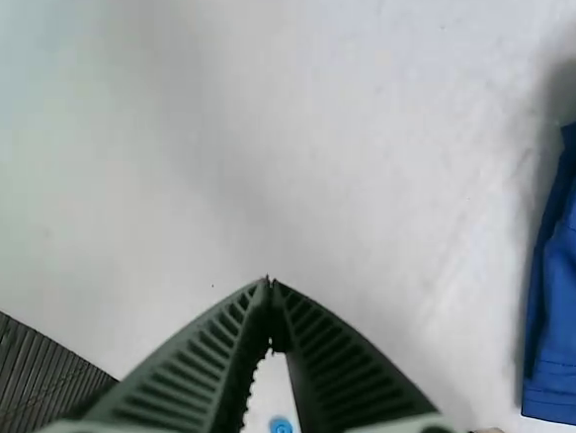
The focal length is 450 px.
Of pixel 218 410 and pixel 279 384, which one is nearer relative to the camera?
pixel 218 410

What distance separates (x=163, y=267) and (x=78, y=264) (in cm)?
6.3

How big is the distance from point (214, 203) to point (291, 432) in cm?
15.5

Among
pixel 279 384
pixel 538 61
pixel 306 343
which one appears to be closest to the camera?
pixel 306 343

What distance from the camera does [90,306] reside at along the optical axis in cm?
31.2

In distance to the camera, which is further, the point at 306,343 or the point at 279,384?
the point at 279,384

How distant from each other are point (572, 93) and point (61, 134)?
0.314 meters

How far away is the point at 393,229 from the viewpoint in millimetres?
265

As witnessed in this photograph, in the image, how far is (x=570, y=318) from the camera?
0.803 feet

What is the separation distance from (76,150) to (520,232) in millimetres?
283

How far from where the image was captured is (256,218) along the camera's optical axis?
28.2 centimetres

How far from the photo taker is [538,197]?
0.247m

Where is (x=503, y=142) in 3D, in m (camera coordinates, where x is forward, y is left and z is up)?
(0.248, -0.121, 0.041)

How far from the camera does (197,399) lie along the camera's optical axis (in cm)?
8.5

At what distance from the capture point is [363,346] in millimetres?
99

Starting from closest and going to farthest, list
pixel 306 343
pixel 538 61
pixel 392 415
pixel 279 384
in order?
pixel 392 415 < pixel 306 343 < pixel 538 61 < pixel 279 384

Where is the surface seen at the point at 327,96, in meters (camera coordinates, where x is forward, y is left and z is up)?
(0.266, -0.024, 0.072)

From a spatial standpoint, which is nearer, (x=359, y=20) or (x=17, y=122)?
(x=359, y=20)

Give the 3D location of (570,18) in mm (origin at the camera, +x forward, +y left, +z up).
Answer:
(235, -152, 107)

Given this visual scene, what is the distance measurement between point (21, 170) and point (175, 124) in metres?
0.118

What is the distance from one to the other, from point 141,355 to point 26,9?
0.246 metres

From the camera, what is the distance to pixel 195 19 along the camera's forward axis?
0.278 metres

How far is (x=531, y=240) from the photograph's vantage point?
25.0 centimetres
